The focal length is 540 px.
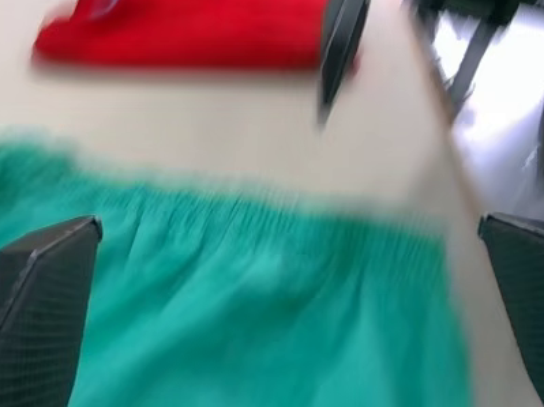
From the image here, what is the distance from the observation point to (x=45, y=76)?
34.9 centimetres

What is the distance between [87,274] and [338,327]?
150 mm

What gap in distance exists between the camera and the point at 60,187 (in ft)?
0.85

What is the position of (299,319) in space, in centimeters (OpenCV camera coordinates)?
(1.1, 4.8, 22.5)

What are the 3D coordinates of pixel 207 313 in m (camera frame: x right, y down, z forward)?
(-0.025, 0.042, 0.206)

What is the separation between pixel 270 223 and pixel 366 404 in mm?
96

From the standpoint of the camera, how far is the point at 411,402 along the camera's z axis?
0.672 ft

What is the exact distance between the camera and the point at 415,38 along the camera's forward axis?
1.446ft

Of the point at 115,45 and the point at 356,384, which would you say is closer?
the point at 356,384

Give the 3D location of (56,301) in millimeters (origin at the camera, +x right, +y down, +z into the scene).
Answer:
(-31, 14, 75)

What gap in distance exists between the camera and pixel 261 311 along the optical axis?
0.720ft

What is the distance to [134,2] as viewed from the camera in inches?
15.13

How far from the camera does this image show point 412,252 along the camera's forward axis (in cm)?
26.5

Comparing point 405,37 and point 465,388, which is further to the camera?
point 405,37

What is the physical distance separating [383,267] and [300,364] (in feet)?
0.22

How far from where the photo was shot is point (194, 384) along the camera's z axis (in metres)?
0.19

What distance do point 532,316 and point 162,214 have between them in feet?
0.63

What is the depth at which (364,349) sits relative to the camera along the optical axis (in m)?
0.22

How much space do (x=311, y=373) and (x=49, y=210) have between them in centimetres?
14.2

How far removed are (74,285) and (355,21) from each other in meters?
0.16
